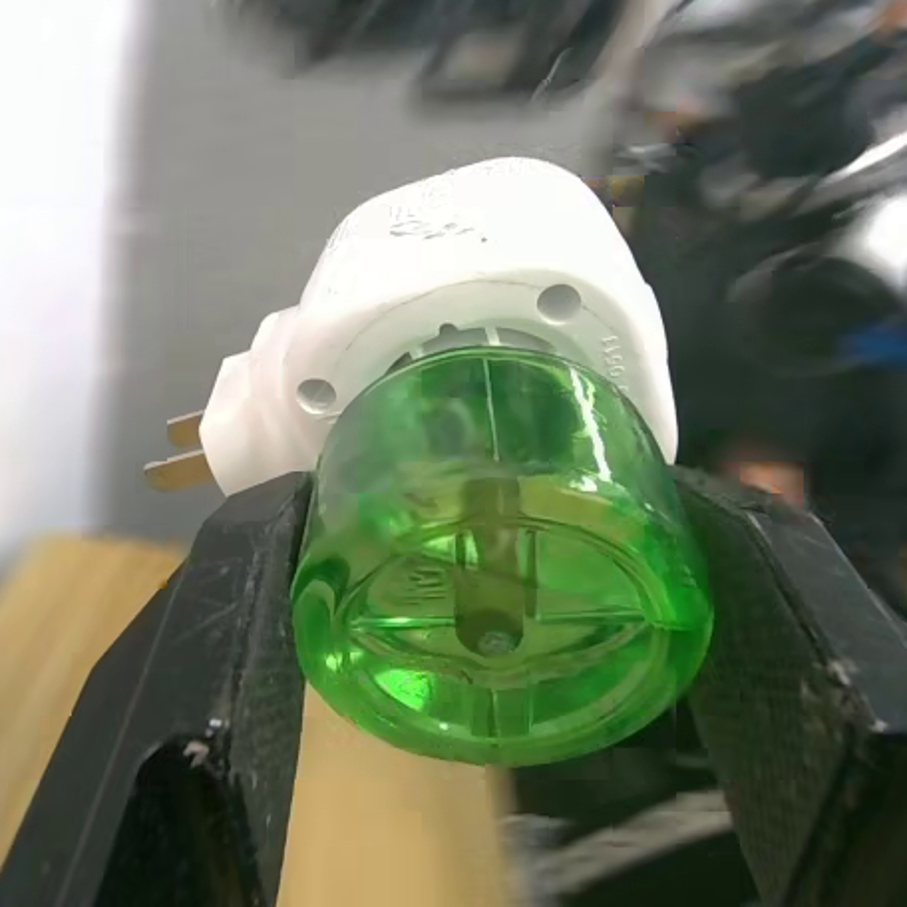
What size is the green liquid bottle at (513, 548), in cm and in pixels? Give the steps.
True size ≈ 4.6 cm
Opposite edges: (471, 763), (552, 356)
Size in pixels = √((552 − 471)² + (763 − 356)²) = 415 px
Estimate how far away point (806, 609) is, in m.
0.064
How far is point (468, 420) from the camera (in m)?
0.080
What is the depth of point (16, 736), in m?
0.364
